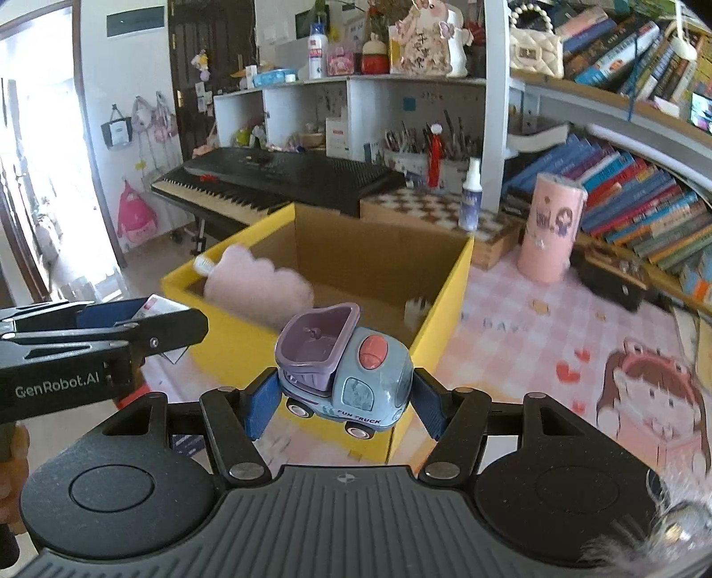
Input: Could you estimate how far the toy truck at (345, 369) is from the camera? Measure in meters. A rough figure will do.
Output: Approximately 0.12 meters.
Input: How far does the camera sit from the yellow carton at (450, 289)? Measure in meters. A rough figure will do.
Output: The yellow carton at (450, 289) sits about 0.27 meters away.
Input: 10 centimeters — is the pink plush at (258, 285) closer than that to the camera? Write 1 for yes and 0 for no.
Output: 0
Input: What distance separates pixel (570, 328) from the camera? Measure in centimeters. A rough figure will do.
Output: It's about 38 centimeters away.
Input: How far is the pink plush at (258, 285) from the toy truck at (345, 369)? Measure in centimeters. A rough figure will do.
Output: roughly 20 centimeters
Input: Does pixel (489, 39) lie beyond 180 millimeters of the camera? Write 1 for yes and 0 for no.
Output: 1
